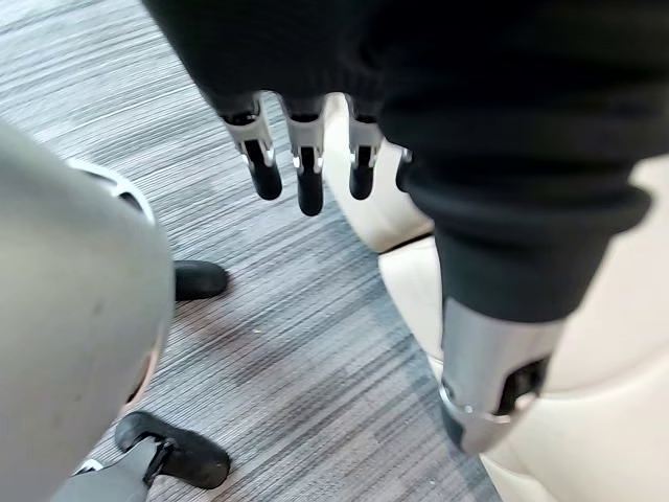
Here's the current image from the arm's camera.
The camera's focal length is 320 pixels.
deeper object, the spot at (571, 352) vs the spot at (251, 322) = spot at (251, 322)
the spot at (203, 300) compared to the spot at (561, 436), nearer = spot at (561, 436)
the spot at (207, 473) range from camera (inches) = 20.2
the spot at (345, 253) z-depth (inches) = 25.4
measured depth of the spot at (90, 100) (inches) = 21.9
